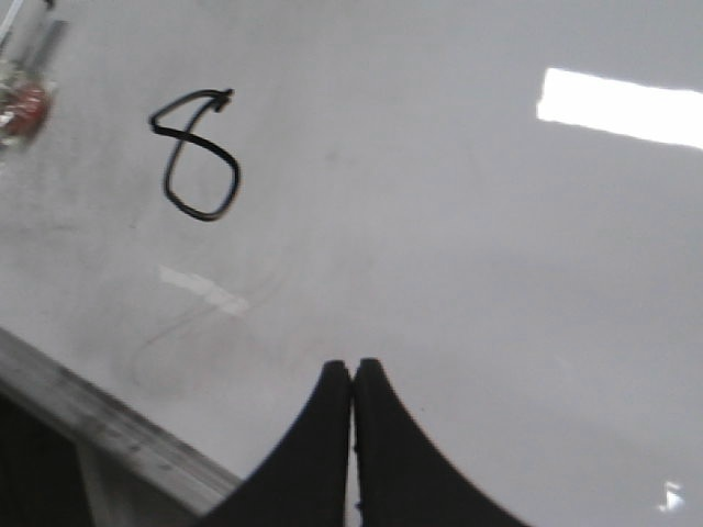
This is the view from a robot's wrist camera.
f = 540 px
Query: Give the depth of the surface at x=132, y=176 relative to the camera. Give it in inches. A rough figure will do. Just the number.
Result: 10
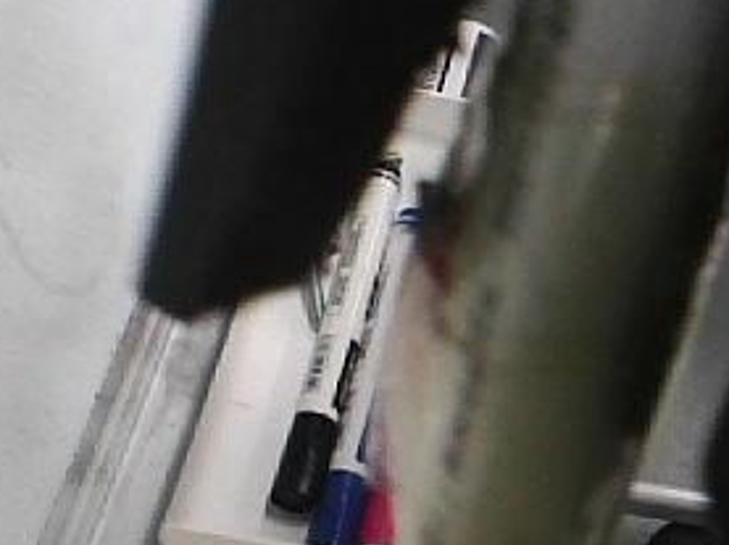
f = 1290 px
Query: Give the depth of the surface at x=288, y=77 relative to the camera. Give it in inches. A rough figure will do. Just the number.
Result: 3
